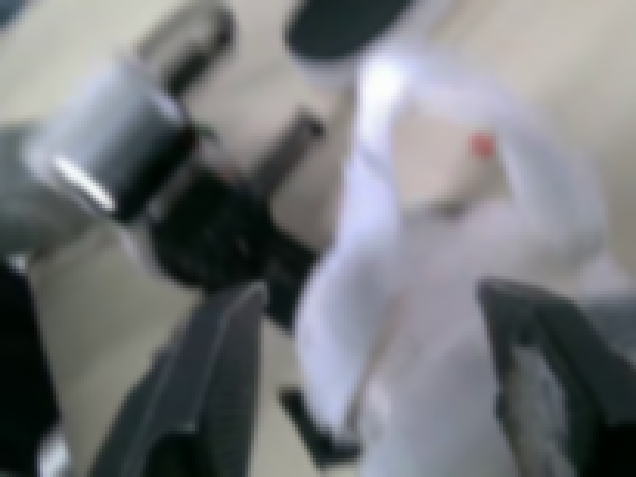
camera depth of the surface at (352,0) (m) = 0.285
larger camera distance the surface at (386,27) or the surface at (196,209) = surface at (386,27)
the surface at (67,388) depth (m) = 0.301
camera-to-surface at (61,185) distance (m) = 0.152
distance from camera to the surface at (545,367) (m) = 0.070
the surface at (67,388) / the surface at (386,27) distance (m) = 0.279
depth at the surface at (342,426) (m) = 0.124
